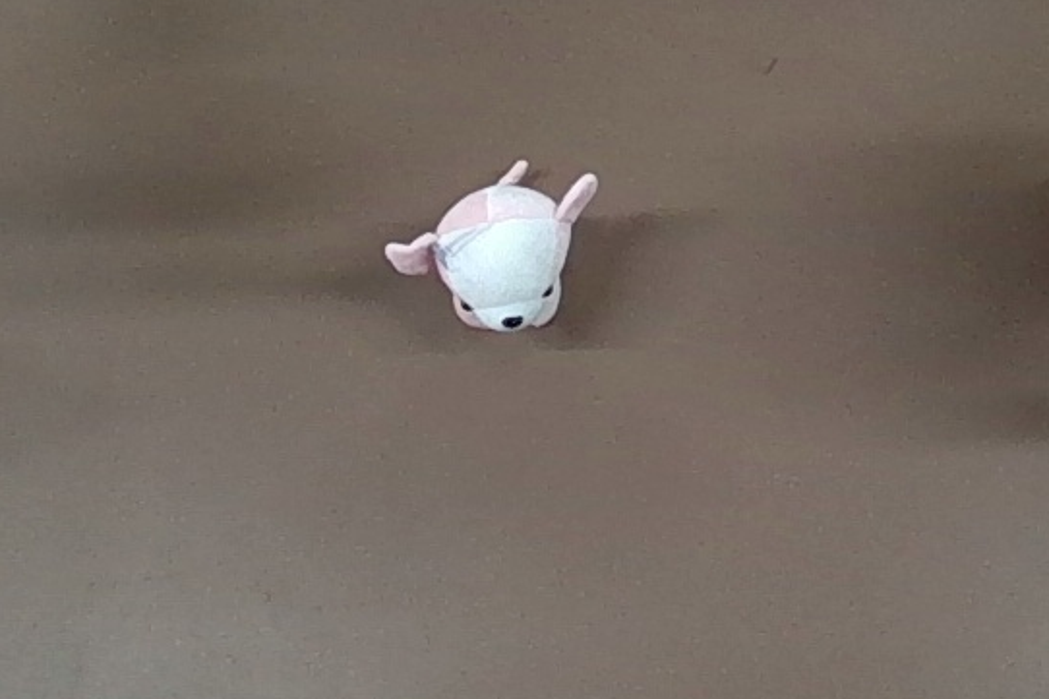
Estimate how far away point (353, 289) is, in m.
1.127
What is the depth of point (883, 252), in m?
1.126
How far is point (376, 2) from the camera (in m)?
1.226
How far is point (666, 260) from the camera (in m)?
1.129
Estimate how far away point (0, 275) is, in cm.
113.5
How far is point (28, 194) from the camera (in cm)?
116.3
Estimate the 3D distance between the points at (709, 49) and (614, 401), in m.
0.351
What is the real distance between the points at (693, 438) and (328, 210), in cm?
38.7
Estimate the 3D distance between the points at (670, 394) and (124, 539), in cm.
46.7
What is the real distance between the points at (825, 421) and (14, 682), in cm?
68.7
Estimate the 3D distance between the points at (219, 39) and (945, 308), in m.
0.716
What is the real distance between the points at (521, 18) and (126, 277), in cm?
43.1
